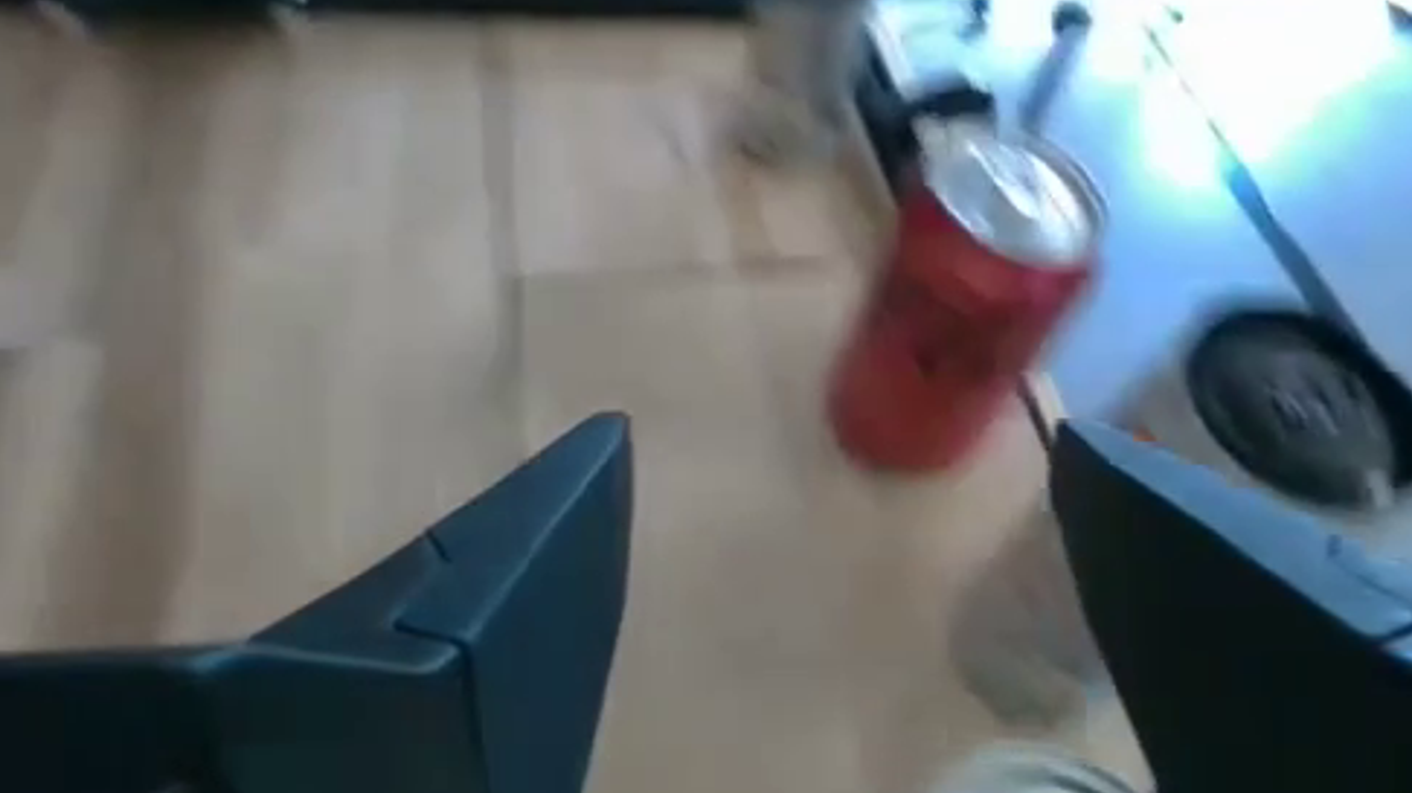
Q: For my lab report, what is the width of the red cola can located at (989,262)? Answer in a sentence.
A: The physical width of the red cola can located at (989,262) comes out to 2.0 in.
